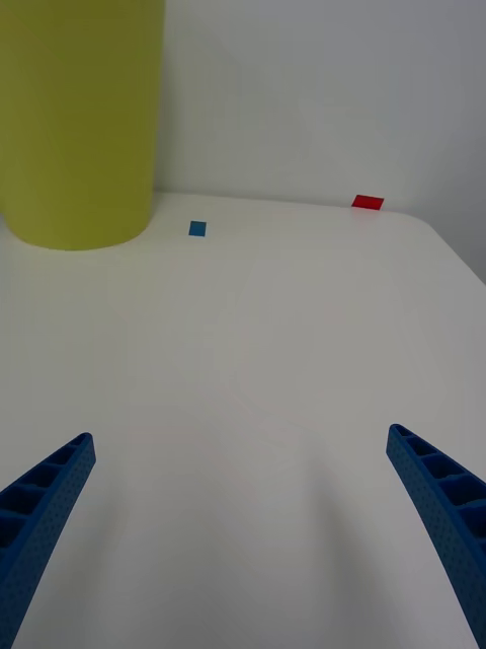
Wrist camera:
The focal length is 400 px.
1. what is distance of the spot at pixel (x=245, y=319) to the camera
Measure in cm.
35.3
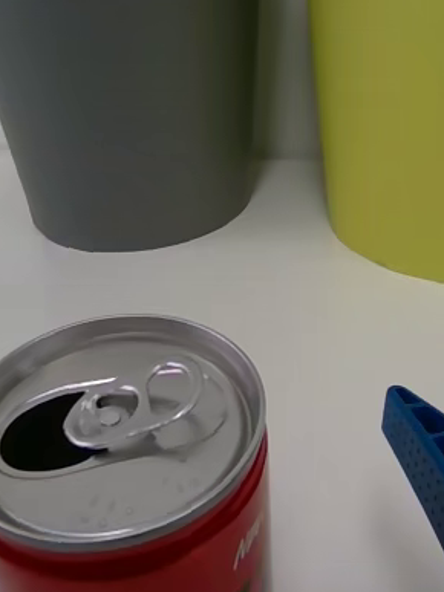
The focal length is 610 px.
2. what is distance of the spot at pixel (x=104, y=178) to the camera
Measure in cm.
34.0
